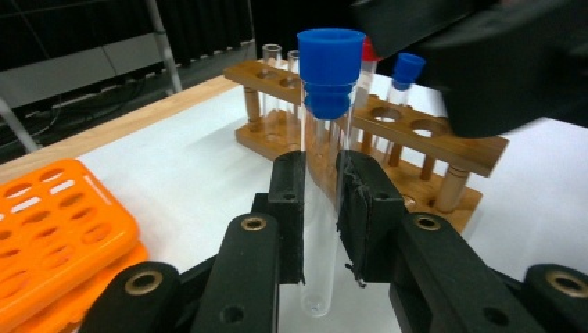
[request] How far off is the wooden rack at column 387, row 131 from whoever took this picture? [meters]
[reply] 0.202 m
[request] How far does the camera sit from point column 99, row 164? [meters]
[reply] 0.325 m
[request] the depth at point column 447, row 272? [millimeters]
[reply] 55 mm
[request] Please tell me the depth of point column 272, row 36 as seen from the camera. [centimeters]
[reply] 140.0 cm
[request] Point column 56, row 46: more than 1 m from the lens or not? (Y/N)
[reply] Y
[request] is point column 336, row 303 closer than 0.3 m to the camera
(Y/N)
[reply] Y
